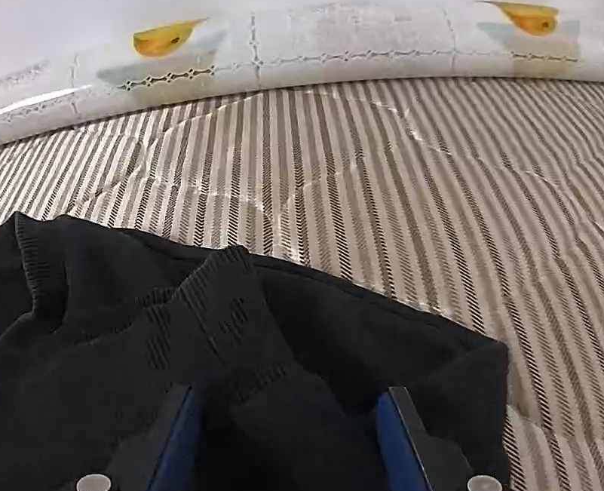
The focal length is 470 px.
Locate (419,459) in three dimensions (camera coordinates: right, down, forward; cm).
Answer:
(2.3, 4.2, 8.2)

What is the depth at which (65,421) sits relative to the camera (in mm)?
132

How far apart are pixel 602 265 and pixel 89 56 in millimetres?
337

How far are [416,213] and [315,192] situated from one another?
0.049 meters

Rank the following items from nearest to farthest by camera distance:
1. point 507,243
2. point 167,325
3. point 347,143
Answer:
point 167,325
point 507,243
point 347,143

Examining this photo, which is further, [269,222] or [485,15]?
[485,15]

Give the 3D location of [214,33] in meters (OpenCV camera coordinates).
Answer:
(-0.056, -0.140, 0.280)

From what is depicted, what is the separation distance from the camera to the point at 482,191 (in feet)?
0.698

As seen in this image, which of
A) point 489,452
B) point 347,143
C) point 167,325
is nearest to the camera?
point 489,452

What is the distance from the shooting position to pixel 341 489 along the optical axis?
113 mm

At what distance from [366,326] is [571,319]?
3.46 inches

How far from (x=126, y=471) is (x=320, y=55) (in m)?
0.265

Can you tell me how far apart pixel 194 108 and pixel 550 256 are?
227 mm

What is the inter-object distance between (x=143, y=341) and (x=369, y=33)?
0.233 meters

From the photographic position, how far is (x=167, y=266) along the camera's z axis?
17.6cm

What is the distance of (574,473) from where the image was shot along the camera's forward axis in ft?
0.401

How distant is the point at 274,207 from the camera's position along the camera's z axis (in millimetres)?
216

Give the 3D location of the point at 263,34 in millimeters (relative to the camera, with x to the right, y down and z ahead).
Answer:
(-24, -136, 278)

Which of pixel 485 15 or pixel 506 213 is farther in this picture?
pixel 485 15

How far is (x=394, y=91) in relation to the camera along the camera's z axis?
0.276 metres

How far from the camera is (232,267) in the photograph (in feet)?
0.508

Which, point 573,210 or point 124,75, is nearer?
point 573,210

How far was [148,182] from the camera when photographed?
0.242 metres
